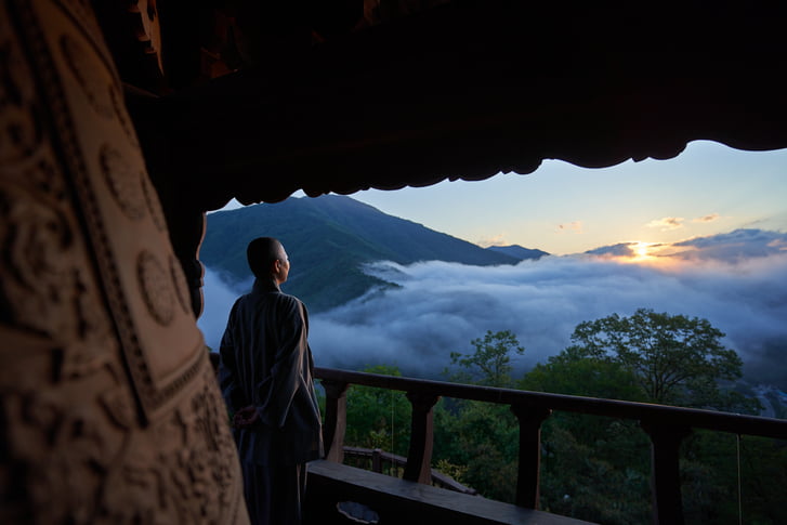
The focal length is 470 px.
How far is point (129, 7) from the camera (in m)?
1.386
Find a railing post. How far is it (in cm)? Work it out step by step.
Pixel: (529, 454)
Endpoints: (527, 508), (530, 406)
Span in the image = sqrt((530 - 527)**2 + (508 - 406)**2) = 102 px
Actual span ~ 43.0 cm
Distance from the camera = focal length * actual span / span in the image = 470 * 43.0 / 102 = 198.1 cm
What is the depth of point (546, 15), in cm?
108.8
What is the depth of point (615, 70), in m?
1.150
